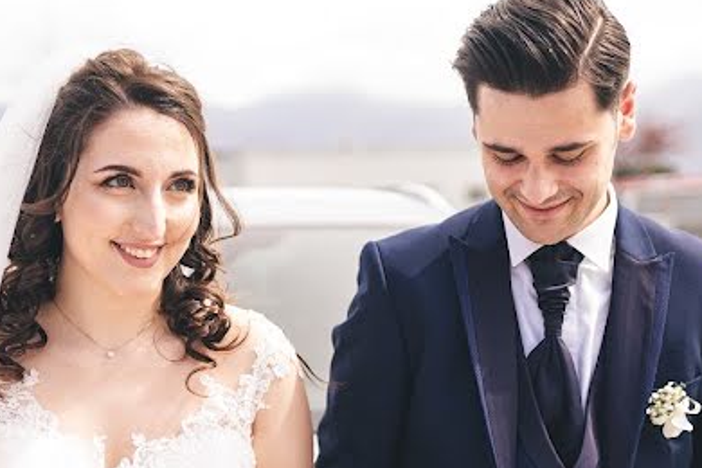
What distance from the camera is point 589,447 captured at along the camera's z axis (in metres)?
1.85

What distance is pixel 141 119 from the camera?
6.82 feet

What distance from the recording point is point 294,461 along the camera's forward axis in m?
2.15

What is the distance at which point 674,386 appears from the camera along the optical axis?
185cm

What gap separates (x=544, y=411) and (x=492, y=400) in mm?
82

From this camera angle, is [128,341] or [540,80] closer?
[540,80]

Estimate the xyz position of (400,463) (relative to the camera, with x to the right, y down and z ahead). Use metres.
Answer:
(0.07, 0.34, 1.97)

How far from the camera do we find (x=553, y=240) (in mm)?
1859

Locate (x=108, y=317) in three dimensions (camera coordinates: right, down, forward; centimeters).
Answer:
(-39, 14, 217)

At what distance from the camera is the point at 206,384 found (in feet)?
7.01

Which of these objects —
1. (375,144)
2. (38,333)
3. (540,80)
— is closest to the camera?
(540,80)

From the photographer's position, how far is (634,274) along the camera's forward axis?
190 centimetres

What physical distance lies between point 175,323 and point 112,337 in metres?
0.11

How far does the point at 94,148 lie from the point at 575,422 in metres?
0.83

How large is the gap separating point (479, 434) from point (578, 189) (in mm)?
359

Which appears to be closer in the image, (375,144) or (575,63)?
(575,63)

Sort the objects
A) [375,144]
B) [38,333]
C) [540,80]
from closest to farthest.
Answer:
[540,80], [38,333], [375,144]

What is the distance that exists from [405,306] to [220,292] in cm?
47

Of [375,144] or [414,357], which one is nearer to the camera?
[414,357]

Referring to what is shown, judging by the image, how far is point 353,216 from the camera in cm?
416

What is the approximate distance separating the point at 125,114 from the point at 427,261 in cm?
52

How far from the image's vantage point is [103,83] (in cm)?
210

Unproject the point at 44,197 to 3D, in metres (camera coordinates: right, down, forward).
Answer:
(-0.49, -0.06, 2.15)
